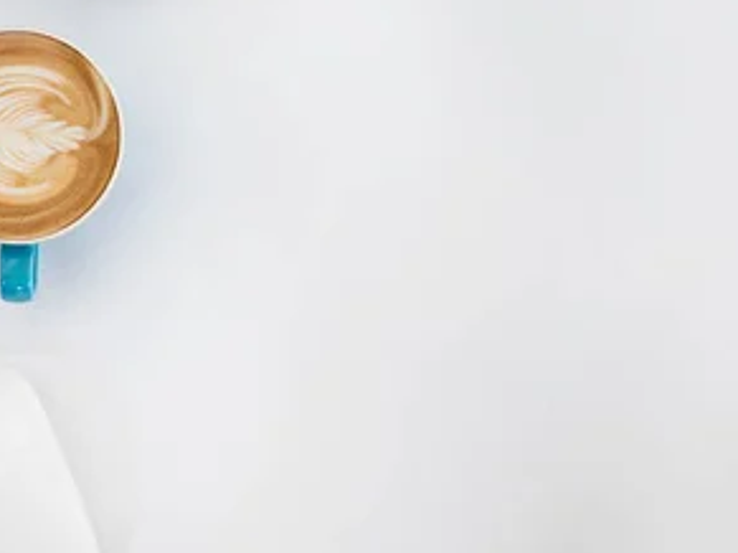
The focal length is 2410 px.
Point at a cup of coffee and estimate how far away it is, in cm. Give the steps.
Location: (16, 143)
Endpoints: (13, 31), (24, 300)
Apparent span = sqrt((24 - 13)**2 + (300 - 31)**2) = 269 px
Physical span ~ 11.3 cm
Depth = focal length * physical span / apparent span = 2410 * 11.3 / 269 = 101.2 cm
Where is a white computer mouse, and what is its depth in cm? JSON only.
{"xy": [8, 498], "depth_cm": 101.7}
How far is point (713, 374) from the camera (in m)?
1.053
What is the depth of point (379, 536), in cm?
104.8
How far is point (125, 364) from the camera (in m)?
1.042
